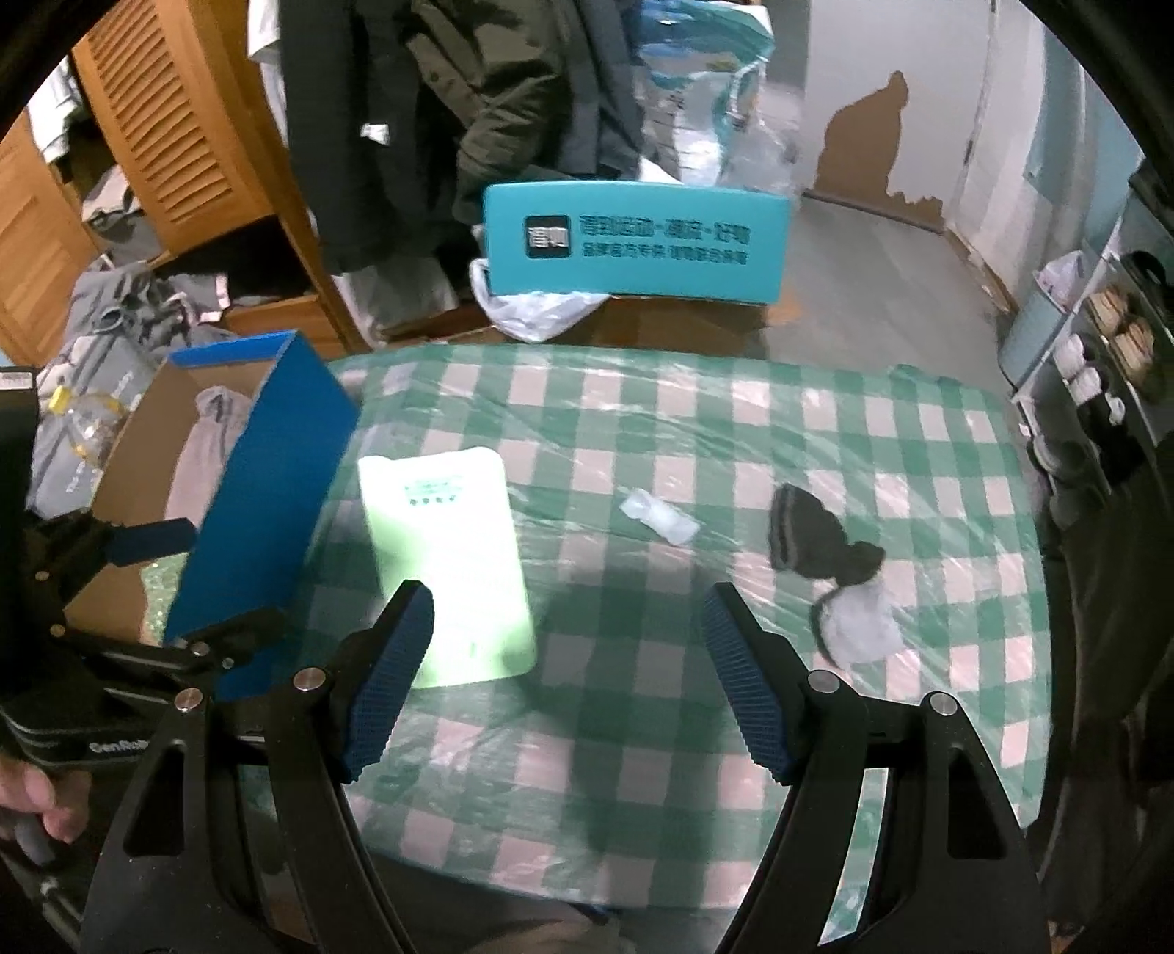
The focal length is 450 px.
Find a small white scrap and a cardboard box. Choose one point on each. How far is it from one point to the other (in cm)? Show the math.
Small white scrap: pixel (679, 528), depth ≈ 30.0 cm
Cardboard box: pixel (246, 558), depth ≈ 24.7 cm
Gap across the image ≈ 29.3 cm
Depth gap = 30.0 − 24.7 = 5.3 cm
Total distance = √(gap across the image² + depth gap²) = √(29.3² + 5.3²) = 29.8 cm
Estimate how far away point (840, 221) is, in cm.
111.9
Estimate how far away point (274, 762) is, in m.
0.05
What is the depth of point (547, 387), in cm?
36.3
